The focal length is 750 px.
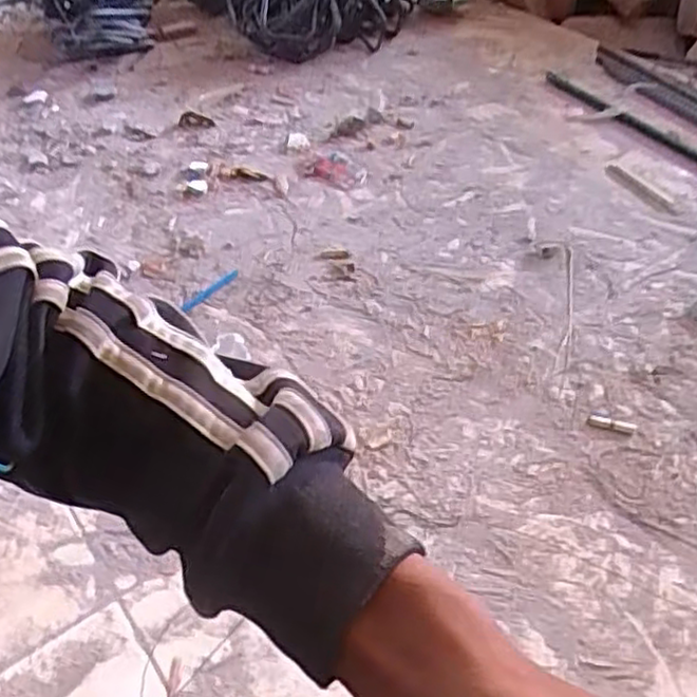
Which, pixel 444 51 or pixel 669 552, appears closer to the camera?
pixel 669 552

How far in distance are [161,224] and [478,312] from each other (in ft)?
1.247

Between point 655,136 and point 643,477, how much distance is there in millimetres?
511

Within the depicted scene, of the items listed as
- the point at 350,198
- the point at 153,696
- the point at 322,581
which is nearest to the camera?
the point at 322,581

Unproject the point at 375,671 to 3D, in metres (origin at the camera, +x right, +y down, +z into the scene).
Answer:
(0.008, 0.095, 0.225)

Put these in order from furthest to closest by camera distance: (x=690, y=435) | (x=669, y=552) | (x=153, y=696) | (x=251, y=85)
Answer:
(x=251, y=85)
(x=690, y=435)
(x=669, y=552)
(x=153, y=696)

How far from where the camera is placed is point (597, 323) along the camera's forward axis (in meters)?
0.744

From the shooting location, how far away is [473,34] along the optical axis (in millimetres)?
1165

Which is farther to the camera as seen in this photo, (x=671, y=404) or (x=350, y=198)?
(x=350, y=198)

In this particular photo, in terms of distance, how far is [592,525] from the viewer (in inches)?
23.33

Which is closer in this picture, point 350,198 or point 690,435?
point 690,435

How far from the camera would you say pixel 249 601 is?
270mm

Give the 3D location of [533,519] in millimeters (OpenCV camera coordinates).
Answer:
(146, 135, 601)

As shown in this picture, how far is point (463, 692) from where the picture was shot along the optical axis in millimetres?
204

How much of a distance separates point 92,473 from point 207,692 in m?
0.293

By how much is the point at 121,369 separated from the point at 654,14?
1.207 metres

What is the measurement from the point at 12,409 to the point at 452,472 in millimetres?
424

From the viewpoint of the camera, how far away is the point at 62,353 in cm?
27.8

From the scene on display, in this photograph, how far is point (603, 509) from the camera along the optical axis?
0.602 meters

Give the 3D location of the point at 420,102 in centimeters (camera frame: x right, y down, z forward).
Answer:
(10.0, -34.1, 103.1)

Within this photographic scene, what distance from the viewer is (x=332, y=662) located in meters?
0.246

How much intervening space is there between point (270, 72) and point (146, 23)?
0.191 meters

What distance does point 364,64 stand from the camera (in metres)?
1.092
